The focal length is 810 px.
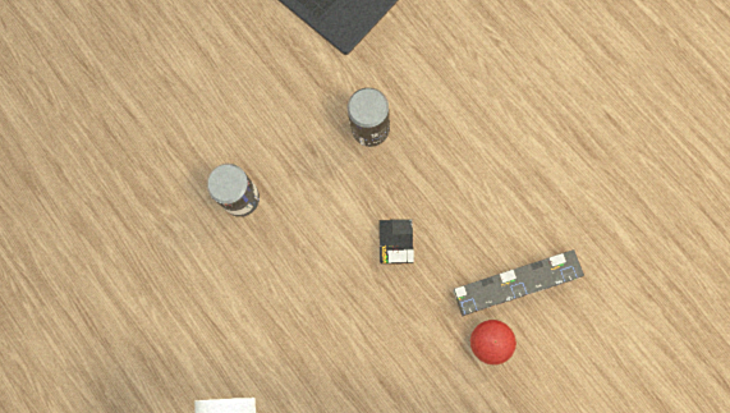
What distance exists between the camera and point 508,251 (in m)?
1.347

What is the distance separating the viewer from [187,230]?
1380 mm

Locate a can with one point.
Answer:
[233,189]

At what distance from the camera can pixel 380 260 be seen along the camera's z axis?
133.3 cm

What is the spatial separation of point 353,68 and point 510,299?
480 millimetres

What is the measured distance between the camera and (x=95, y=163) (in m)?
1.412

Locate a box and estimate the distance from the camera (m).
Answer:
(518, 283), 1.301 m

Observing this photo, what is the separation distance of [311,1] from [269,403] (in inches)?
27.55

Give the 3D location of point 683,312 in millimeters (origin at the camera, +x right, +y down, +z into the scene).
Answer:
(502, 168, 1316)

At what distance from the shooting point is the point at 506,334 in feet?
4.142

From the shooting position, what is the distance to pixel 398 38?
143.0 centimetres

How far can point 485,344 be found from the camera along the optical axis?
125.8cm

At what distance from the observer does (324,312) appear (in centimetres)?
134.1

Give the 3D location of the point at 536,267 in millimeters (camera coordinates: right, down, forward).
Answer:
(271, 98, 1305)
